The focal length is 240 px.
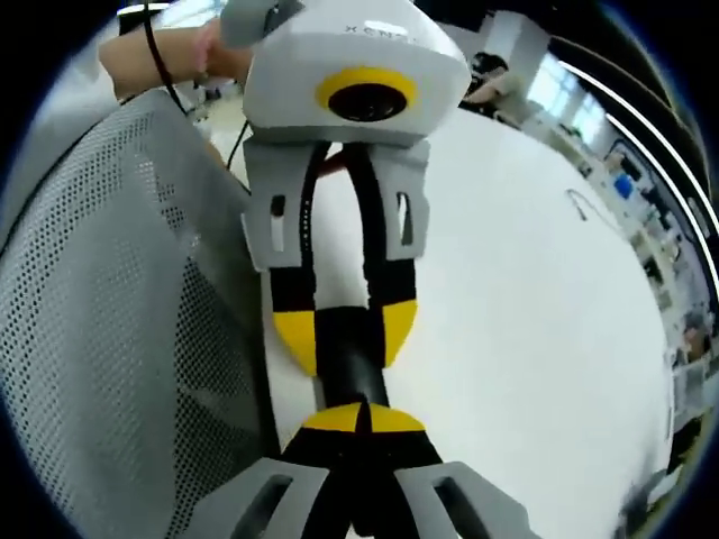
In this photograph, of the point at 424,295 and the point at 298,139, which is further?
the point at 424,295

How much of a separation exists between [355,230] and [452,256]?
0.097 metres

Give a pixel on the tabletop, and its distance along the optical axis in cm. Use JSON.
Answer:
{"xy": [528, 314], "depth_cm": 19.8}

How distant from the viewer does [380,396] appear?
0.136 meters

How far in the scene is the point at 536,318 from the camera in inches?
7.78

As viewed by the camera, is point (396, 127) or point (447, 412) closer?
point (396, 127)

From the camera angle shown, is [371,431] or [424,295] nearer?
[371,431]

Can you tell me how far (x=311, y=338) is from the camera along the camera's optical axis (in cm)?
12.9

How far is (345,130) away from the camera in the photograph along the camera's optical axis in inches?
3.17

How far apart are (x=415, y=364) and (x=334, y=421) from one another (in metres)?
0.093

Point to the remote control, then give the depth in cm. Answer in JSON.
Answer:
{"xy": [348, 376], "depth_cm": 13.8}

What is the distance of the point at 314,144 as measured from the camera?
92mm

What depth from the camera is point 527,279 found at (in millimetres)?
221

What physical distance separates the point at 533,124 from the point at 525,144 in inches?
90.54

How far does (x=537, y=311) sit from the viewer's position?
202 mm

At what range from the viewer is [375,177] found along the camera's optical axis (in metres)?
0.108

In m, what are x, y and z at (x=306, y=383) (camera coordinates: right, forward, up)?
(-0.036, 0.145, -0.063)

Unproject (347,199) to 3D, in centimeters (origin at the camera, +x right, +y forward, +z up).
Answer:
(-1.3, 23.7, 9.3)

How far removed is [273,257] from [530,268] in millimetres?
274
